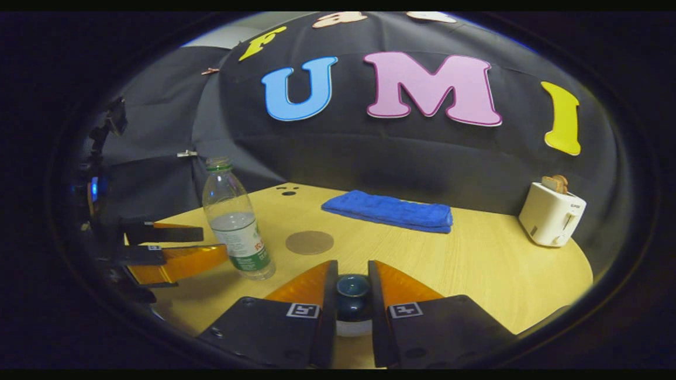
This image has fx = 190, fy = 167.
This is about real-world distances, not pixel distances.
how far apart point (x=363, y=142) and point (x=477, y=145)

35.8 cm.

Is point (x=234, y=122) in excess of 170 cm from the lens? Reply YES or NO.

NO.

Depth of point (x=438, y=130) from the viewer?

45.3 cm.

Out of point (x=217, y=225) and point (x=477, y=145), which is closer in?

Point (x=217, y=225).

Give an estimate of the distance between point (x=217, y=225) and point (x=234, y=122).

89.6 cm.

Length of the straight line joining point (x=415, y=92) and point (x=292, y=147)?

51.8 cm.

